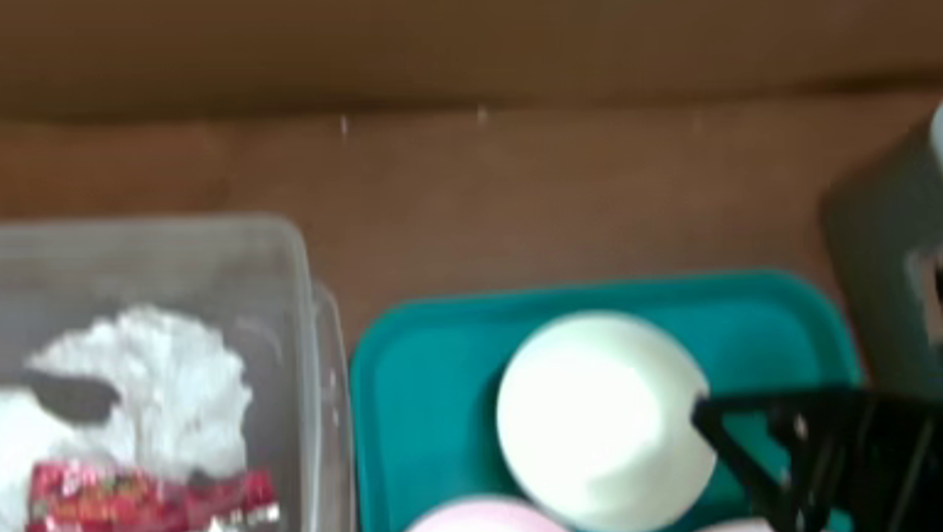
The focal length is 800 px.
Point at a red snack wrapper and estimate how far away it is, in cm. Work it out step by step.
Pixel: (111, 518)
Opposite edges: (30, 517), (278, 517)
Size in the image = 278 - 30 = 248 px
True size ≈ 13.3 cm
Distance from the camera = focal length · true size / size in the image = 800 · 13.3 / 248 = 42.9 cm
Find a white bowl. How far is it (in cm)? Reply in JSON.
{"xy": [608, 452], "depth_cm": 46.7}
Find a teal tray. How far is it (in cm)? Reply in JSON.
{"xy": [765, 337], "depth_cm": 49.7}
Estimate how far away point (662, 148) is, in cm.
54.4
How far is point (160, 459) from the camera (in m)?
0.455
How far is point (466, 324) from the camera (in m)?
0.497
